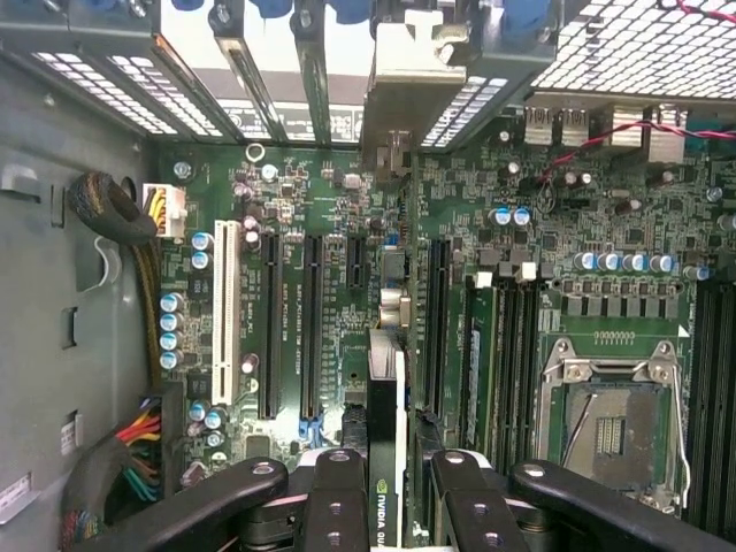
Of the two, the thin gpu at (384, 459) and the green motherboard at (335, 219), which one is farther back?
the green motherboard
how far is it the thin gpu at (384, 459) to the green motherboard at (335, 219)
~0.124 m
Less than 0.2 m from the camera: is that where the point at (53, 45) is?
yes
